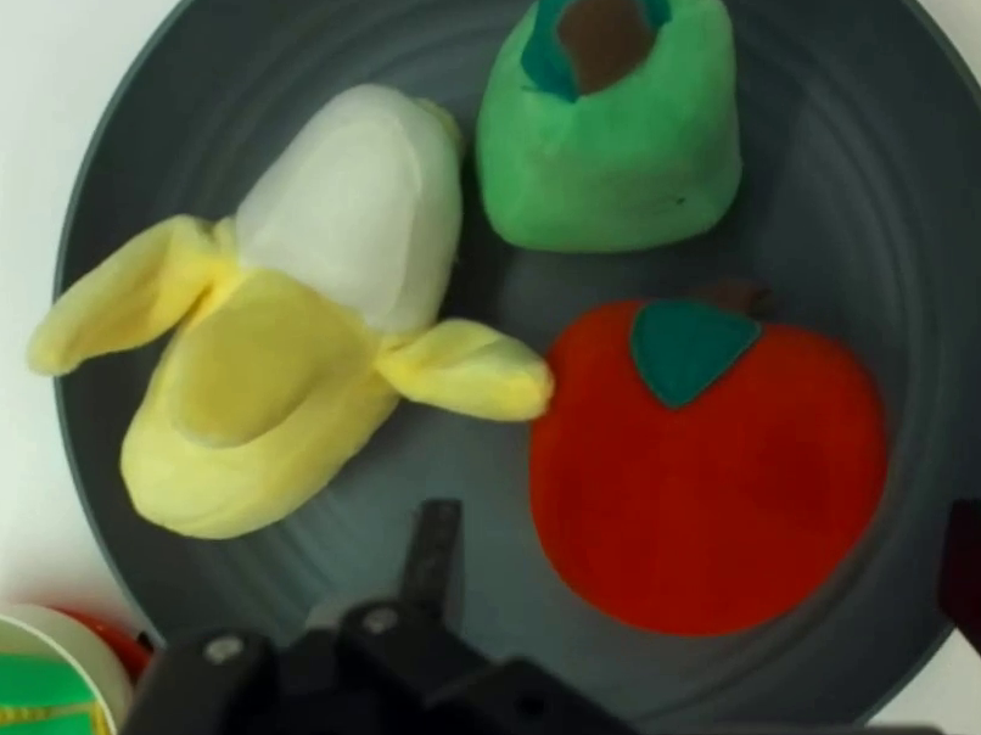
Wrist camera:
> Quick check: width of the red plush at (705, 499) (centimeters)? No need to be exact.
About 8 centimeters.
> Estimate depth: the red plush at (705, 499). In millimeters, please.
Around 186 millimeters.
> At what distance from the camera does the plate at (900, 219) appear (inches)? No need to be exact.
9 inches from the camera.
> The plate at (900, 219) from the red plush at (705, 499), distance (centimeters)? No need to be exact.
Roughly 11 centimeters.
